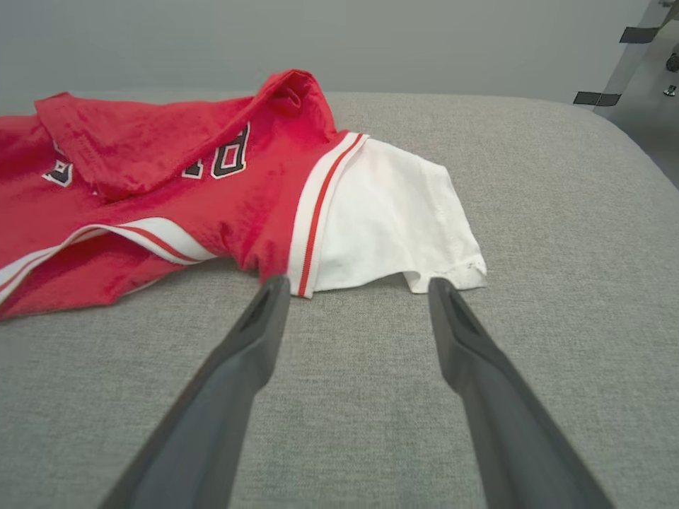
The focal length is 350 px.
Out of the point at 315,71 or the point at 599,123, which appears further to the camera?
the point at 315,71

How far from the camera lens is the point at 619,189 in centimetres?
27.2

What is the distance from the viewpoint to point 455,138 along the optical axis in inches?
11.97

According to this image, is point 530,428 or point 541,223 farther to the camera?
point 541,223

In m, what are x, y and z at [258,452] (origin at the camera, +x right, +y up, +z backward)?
(-0.036, -0.087, -0.152)

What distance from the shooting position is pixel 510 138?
31.0 cm

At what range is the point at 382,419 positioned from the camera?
16.0 centimetres

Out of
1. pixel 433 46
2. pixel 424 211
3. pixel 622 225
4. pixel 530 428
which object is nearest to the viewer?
pixel 530 428

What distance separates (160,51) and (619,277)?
2.211ft

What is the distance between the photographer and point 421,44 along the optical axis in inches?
19.45

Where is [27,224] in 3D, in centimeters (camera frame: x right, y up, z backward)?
(-20.2, 1.9, -22.0)

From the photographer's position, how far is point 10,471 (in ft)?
0.48

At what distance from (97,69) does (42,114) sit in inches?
18.74

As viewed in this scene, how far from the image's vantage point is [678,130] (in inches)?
41.26

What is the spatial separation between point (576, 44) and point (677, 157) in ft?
2.67

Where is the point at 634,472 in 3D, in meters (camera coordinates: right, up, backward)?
(0.132, -0.098, -0.147)

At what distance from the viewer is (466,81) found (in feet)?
1.73

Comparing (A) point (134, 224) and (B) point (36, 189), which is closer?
(A) point (134, 224)

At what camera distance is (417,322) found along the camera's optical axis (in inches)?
7.44

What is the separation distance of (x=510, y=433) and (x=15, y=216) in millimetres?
299

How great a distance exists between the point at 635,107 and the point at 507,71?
102.2cm

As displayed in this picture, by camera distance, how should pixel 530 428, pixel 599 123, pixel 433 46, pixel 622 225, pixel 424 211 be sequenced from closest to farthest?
pixel 530 428 < pixel 424 211 < pixel 622 225 < pixel 599 123 < pixel 433 46

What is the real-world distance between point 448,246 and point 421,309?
4.3 centimetres
